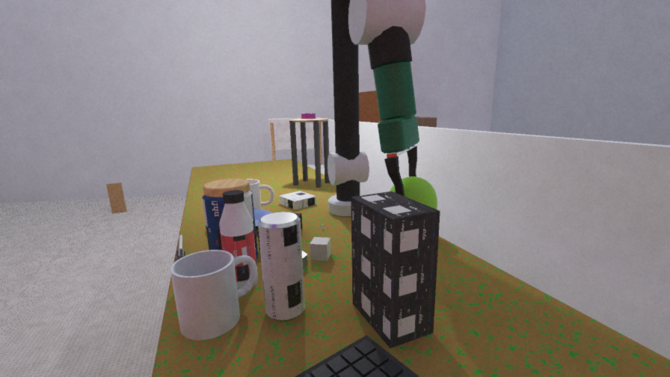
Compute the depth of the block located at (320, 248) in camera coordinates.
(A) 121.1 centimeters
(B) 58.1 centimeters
B
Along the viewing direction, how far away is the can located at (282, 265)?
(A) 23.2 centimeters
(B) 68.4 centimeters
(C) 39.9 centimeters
C
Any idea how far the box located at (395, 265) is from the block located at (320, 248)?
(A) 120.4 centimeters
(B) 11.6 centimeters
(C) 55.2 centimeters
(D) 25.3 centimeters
D
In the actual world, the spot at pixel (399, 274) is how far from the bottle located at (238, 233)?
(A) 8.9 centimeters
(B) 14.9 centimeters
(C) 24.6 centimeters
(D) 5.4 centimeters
C
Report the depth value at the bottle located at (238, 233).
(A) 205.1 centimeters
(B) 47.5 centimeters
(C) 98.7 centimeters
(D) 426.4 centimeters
B
